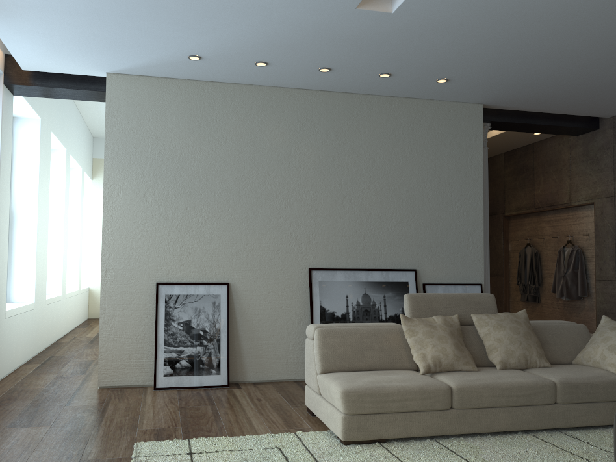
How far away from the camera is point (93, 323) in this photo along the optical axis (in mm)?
11242

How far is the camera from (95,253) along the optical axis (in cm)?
1245

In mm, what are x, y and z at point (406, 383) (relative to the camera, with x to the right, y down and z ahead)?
(652, 1011, 3815)

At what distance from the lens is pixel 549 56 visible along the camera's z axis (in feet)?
16.6

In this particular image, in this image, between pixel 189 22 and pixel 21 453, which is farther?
pixel 189 22

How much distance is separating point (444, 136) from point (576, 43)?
1808 millimetres

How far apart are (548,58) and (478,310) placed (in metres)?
2.32

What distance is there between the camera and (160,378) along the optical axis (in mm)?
5319

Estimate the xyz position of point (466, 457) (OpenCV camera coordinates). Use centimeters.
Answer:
(95, 135, 343)

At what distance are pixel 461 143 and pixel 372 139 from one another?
1037 millimetres

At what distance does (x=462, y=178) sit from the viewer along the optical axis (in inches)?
252

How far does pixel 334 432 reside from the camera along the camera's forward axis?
3.77 meters

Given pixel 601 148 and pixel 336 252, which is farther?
pixel 601 148

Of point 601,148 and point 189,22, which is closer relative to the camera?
point 189,22

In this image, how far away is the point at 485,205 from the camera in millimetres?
6910

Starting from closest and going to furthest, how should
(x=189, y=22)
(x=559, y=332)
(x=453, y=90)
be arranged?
(x=189, y=22), (x=559, y=332), (x=453, y=90)

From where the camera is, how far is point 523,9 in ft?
13.6

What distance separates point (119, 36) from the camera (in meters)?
4.66

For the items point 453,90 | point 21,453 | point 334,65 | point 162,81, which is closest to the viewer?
point 21,453

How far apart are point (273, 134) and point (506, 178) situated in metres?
4.74

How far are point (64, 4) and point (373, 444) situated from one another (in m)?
3.70

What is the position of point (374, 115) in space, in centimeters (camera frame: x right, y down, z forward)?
(71, -124, 618)

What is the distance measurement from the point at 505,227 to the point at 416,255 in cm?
359
